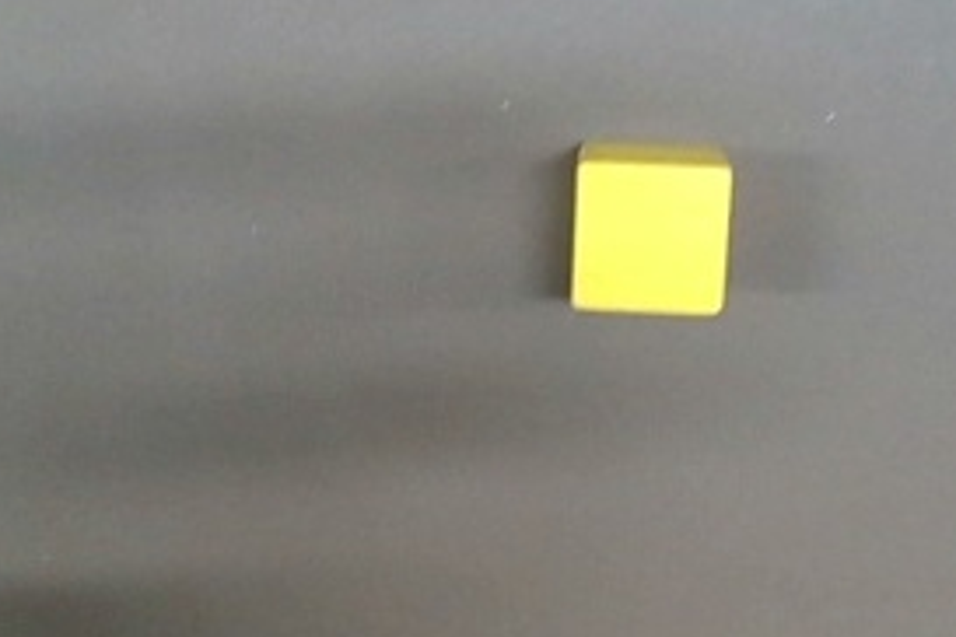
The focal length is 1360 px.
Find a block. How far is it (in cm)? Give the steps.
Pixel: (649, 229)
Edges: (648, 313), (655, 148)
Apparent size = sqrt((655 - 648)^2 + (313 - 148)^2) = 165 px
Real size: about 5.5 cm
Depth = focal length * real size / apparent size = 1360 * 5.5 / 165 = 45.3 cm
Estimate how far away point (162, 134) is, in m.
0.481
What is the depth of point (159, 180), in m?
0.486
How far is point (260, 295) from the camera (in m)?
0.497
